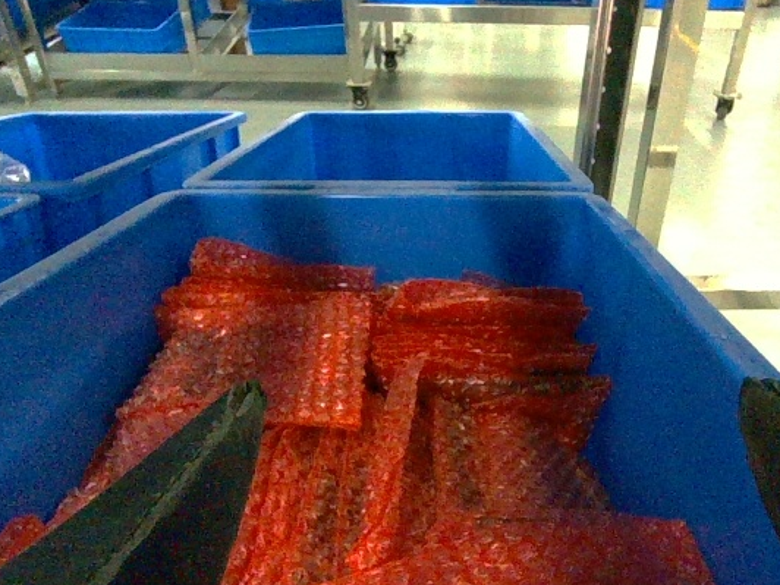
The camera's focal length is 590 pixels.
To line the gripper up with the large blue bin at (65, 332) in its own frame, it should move 218 millimetres to the left and 116 millimetres down.
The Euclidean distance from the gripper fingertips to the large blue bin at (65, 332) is 305 millimetres.
